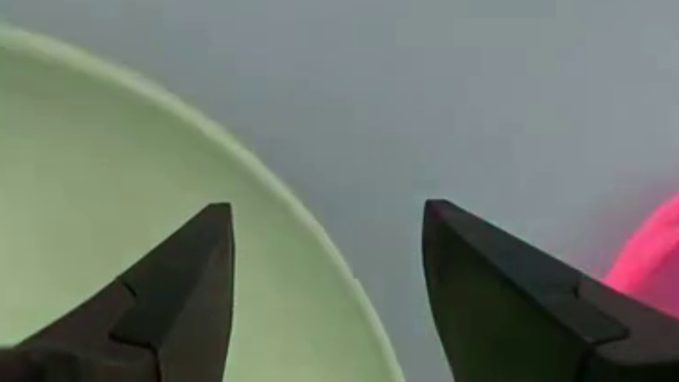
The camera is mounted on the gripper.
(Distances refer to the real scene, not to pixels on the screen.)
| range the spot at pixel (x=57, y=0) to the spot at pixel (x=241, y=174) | 74 mm |
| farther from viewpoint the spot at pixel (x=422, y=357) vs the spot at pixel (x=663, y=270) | the spot at pixel (x=663, y=270) |
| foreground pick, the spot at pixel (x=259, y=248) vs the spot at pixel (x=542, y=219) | the spot at pixel (x=259, y=248) |
